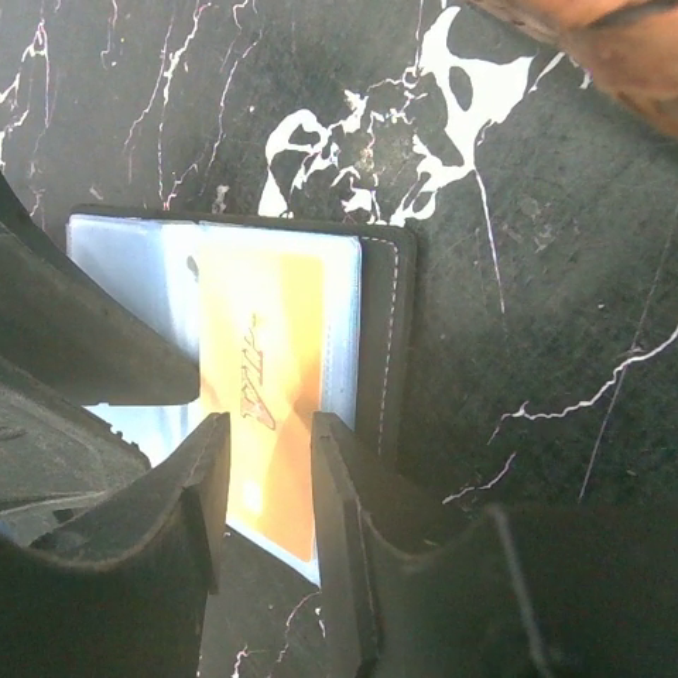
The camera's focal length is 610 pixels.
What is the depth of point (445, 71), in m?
0.13
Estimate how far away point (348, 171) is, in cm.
15.5
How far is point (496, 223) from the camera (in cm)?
13.1
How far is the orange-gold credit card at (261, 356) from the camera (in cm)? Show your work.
Real span ≈ 8.5 cm
Endpoints: (261, 247), (261, 536)
Span in the image = 536 - 247 = 289 px
Distance = focal length · real span / span in the image = 610 · 8.5 / 289 = 17.9 cm
